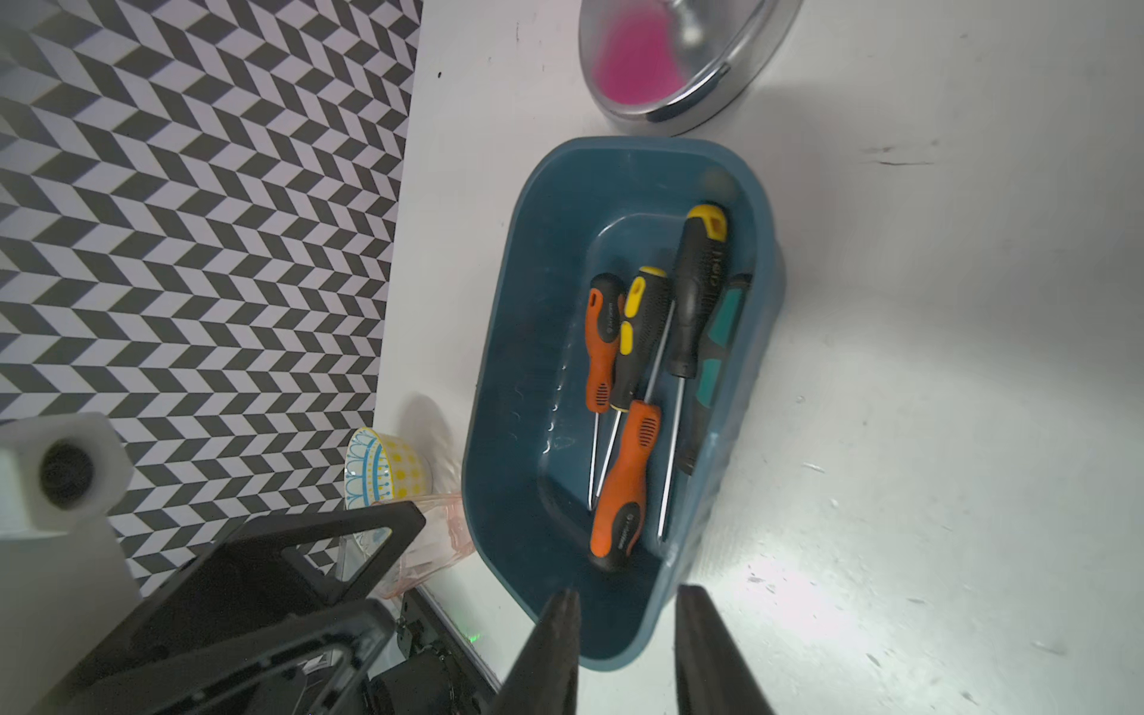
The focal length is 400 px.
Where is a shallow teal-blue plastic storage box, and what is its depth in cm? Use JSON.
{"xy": [609, 195], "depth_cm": 24.6}
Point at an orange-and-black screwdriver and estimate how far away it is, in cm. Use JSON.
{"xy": [617, 525], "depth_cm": 23.9}
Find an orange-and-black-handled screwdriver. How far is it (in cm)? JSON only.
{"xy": [605, 296], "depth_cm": 24.7}
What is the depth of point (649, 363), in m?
0.25
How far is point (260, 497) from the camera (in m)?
0.48
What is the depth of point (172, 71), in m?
0.34
